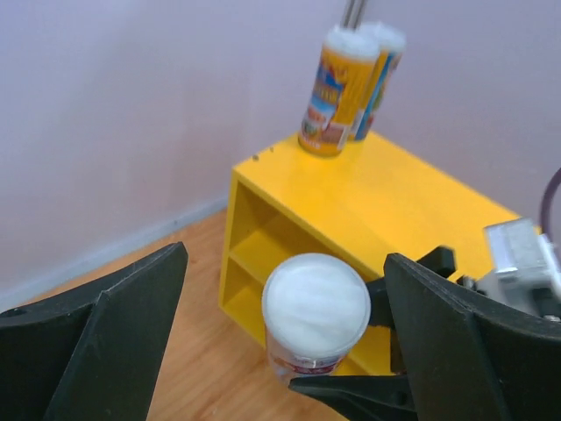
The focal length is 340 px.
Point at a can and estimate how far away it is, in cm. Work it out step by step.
Pixel: (349, 53)
Edges: (315, 152), (357, 32)
Size in the image = √((357 - 315)² + (152 - 32)²) = 127 px
Real size ≈ 15.0 cm
Distance = focal length × real size / size in the image = 340 × 15.0 / 127 = 40.2 cm
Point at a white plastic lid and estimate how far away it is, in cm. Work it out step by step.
Pixel: (316, 300)
Edges: (262, 306), (370, 306)
Size in the image = 370 - 262 = 108 px
Real size ≈ 6.5 cm
Distance = focal length × real size / size in the image = 340 × 6.5 / 108 = 20.5 cm
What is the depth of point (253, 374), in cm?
58.9
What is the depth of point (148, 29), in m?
0.48
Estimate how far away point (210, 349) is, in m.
0.60
